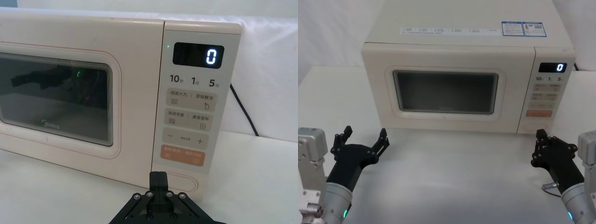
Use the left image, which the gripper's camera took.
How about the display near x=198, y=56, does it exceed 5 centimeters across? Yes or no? No.
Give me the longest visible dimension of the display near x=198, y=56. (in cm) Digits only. 5.3
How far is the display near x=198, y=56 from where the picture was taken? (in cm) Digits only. 20.0
